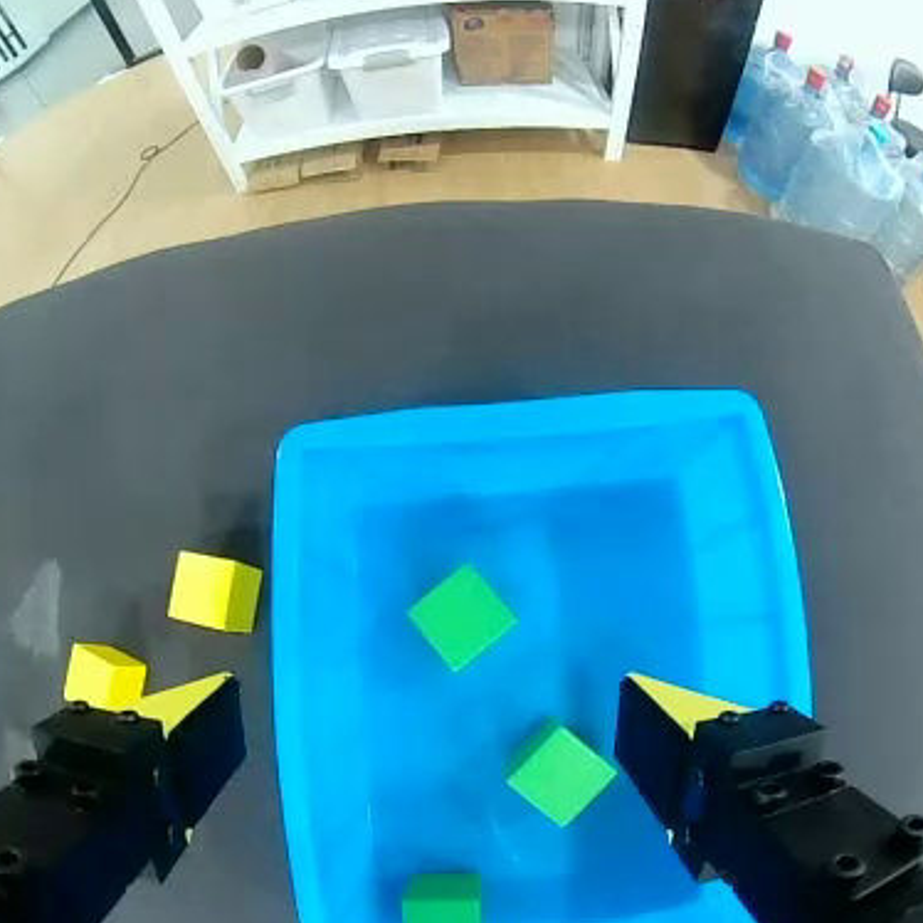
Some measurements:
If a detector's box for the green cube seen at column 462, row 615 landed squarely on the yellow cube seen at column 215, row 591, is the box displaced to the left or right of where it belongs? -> Left.
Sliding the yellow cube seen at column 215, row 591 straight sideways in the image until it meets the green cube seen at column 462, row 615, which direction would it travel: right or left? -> Right.
